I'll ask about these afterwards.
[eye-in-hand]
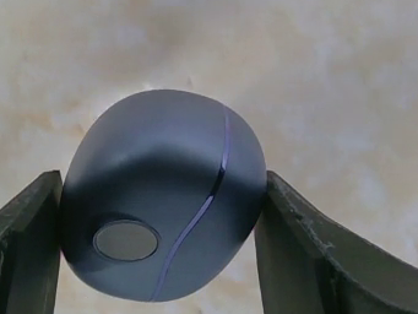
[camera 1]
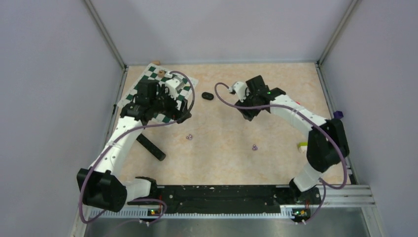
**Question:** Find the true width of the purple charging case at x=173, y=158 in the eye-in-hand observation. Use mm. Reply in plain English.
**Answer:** The purple charging case at x=173, y=158 in the eye-in-hand observation has a width of 47 millimetres.

